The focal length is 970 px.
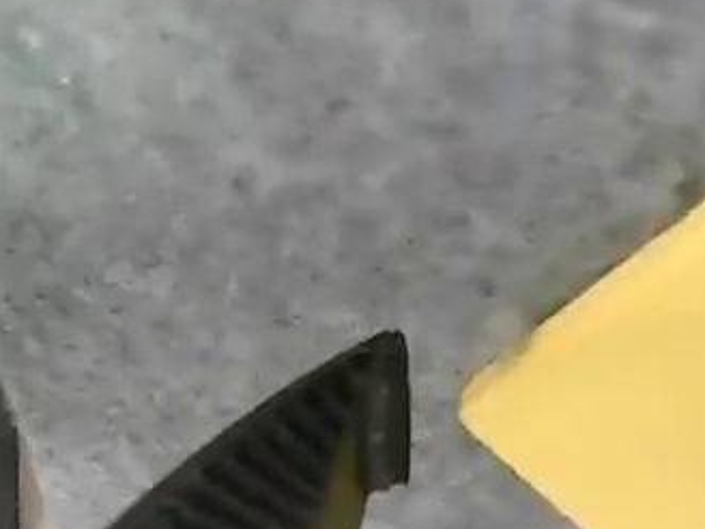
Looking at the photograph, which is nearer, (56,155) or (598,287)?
(598,287)

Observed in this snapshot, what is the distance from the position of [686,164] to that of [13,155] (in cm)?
8.5

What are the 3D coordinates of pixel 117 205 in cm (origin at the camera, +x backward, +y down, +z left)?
(-13.0, -0.8, 3.0)

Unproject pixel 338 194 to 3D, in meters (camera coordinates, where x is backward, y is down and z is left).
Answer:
(-0.118, -0.008, 0.002)

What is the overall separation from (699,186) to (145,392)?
0.281 feet

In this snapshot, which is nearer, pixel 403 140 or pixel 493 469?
pixel 403 140

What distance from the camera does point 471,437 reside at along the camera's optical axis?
0.132 metres

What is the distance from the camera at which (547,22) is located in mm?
98

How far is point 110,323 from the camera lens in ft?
0.467

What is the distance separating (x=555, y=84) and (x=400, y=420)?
0.137 feet

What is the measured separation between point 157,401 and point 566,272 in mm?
66

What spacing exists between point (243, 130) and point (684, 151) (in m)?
0.051

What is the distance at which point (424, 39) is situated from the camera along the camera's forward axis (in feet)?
0.341

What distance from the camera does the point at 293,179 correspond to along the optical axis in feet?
0.389

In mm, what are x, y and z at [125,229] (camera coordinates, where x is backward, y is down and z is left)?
(-132, -5, 30)

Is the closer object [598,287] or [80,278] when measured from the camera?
[598,287]

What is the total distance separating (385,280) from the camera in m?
0.122

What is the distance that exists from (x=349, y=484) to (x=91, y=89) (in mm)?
57

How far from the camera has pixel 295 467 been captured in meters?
0.101

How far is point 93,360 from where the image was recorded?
0.484 ft

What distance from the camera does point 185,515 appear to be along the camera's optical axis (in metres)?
0.095
